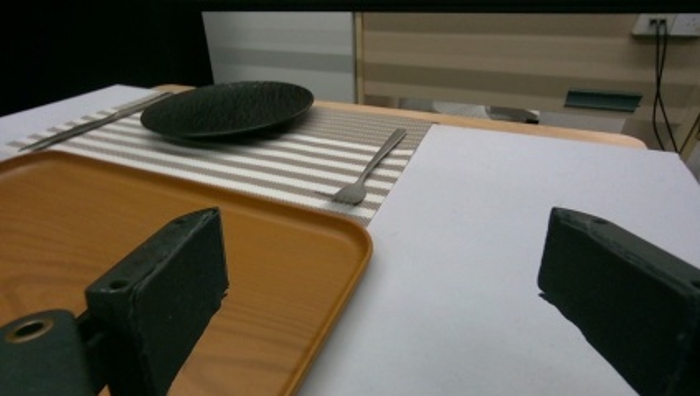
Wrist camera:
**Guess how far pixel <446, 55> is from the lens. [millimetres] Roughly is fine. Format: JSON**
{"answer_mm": 1355}

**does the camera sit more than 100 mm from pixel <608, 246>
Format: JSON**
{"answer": false}

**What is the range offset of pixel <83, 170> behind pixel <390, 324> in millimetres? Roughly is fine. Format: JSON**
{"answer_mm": 156}

